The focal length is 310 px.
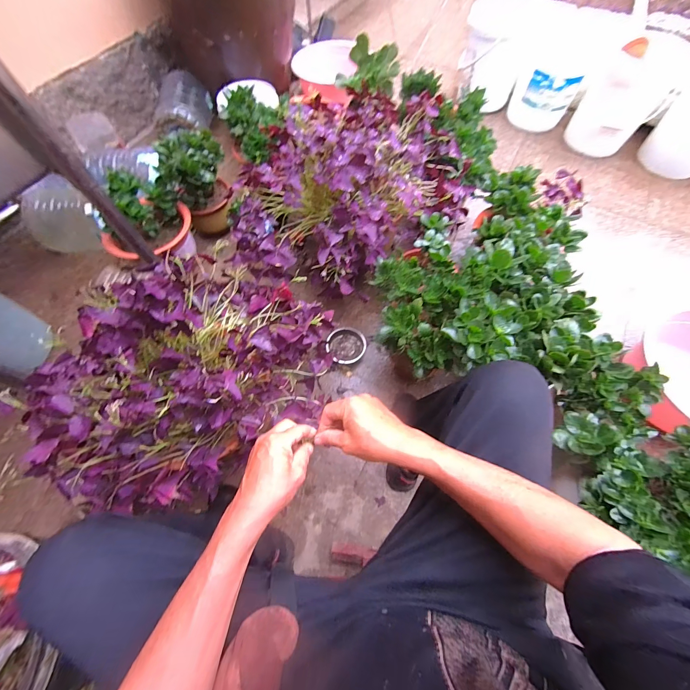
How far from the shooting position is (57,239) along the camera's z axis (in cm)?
112.7

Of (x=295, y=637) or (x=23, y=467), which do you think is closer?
(x=295, y=637)

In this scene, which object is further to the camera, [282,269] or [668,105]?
[668,105]

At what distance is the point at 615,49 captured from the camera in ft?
4.243

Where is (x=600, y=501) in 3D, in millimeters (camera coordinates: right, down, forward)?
(465, 285, 555)

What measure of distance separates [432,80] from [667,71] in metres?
1.014

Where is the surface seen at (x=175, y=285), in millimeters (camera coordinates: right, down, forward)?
(-342, -120, 620)

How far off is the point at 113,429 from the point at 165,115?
139.7 centimetres

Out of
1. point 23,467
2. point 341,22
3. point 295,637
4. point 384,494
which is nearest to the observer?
point 295,637

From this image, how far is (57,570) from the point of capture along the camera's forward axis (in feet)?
1.190

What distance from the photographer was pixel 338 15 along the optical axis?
6.567ft

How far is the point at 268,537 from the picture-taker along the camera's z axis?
2.311ft

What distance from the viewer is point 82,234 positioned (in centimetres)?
116.5

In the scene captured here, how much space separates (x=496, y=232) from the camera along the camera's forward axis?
33.40 inches

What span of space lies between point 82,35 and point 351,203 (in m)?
1.470

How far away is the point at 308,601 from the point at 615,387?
833 mm

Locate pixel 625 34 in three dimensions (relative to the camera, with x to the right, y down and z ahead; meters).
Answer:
(1.192, -1.323, 1.302)

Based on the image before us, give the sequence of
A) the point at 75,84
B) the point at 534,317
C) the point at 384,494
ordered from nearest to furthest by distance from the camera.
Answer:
the point at 534,317 < the point at 384,494 < the point at 75,84

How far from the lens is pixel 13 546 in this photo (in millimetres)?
491

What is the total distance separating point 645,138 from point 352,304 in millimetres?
1708

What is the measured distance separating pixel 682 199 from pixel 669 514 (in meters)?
1.571

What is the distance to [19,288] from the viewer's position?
110.4 centimetres

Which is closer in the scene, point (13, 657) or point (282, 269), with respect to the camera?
point (13, 657)
